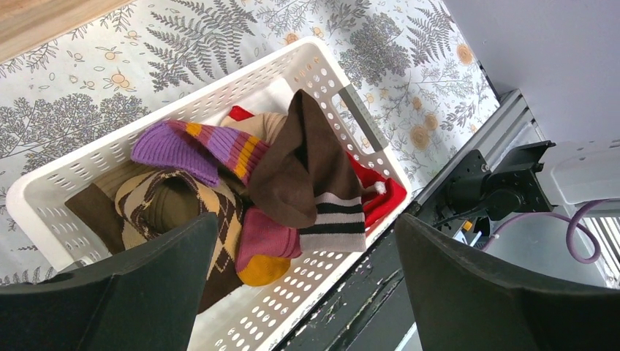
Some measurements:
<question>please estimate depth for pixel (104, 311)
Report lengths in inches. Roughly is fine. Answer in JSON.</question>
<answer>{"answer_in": 3}</answer>
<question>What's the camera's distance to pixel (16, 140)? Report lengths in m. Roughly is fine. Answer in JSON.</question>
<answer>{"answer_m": 0.27}</answer>
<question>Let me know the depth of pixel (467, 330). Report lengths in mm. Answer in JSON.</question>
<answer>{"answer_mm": 82}</answer>
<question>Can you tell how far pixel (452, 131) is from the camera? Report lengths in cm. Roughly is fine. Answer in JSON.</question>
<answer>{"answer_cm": 53}</answer>
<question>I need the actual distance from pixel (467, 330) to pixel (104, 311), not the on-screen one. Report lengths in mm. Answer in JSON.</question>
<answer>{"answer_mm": 88}</answer>
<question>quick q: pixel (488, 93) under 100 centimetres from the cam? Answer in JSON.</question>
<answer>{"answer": true}</answer>
